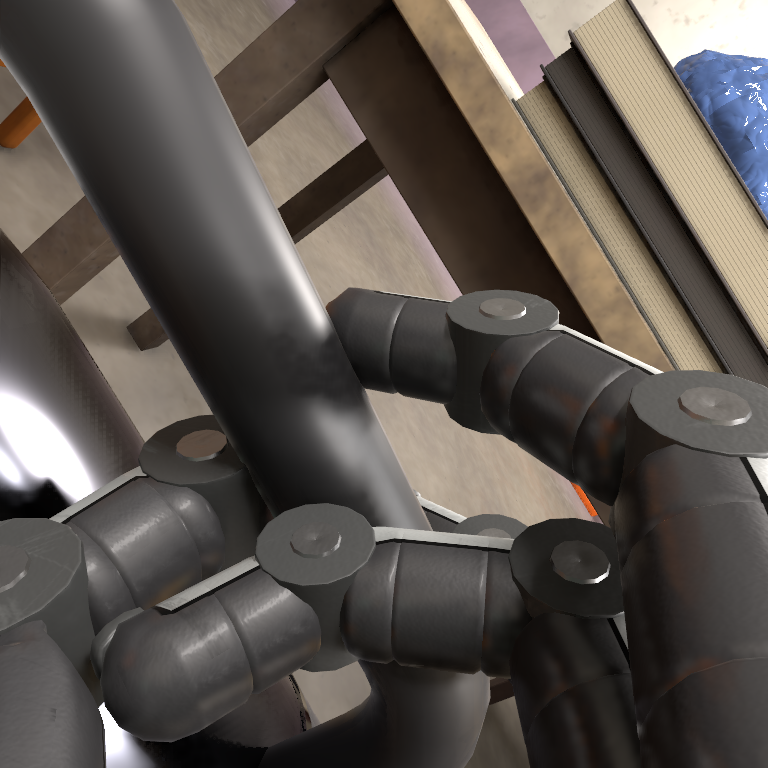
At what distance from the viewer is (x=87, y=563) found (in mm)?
92

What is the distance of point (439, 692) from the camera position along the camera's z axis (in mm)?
119

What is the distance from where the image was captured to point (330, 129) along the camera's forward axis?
2.985 m

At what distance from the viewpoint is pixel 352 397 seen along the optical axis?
104 millimetres

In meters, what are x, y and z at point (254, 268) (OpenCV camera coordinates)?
(-0.017, -0.015, 0.092)

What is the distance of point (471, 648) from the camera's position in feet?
0.288

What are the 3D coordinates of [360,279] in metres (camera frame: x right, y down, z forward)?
(-0.077, -0.344, 2.361)

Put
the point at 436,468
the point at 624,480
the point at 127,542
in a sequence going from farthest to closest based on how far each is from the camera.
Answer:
the point at 436,468 > the point at 127,542 > the point at 624,480

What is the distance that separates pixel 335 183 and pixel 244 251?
3.369 ft

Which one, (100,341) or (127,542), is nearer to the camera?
(127,542)

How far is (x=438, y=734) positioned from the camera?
0.403 ft

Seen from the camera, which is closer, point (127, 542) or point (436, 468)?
point (127, 542)

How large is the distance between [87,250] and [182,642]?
2.362 feet

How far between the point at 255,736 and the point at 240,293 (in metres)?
0.106

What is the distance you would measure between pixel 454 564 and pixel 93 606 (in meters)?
0.046

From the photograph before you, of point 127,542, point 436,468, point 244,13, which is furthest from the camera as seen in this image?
point 244,13

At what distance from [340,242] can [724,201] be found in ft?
6.382

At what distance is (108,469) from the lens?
0.135 metres

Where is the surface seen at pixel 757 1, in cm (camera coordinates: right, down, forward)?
(158.8, -162.6, 304.7)

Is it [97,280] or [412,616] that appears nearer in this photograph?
[412,616]

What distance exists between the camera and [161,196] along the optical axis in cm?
8.7

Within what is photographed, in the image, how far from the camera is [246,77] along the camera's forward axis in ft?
2.087

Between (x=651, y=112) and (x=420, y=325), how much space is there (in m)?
0.486
